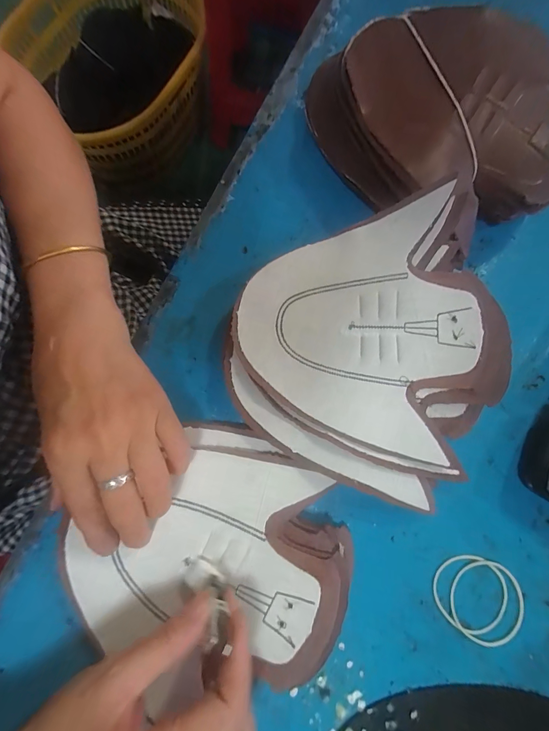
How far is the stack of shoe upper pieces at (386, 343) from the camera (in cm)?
23.4
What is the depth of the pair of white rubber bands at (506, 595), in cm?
22.8
